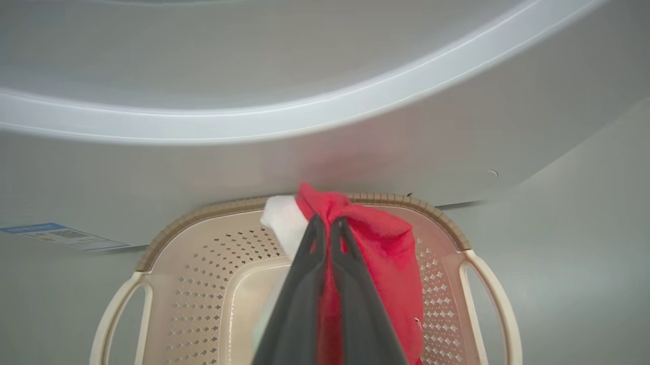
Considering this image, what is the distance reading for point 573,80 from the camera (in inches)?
6.37

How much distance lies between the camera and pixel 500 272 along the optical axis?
38.2cm

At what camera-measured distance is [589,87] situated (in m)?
0.168

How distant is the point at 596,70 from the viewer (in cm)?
15.7

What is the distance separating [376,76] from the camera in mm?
166

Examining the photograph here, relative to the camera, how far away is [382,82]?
166 millimetres

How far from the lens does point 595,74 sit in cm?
16.0

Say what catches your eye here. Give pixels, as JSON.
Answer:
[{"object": "blue label", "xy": [56, 234]}]
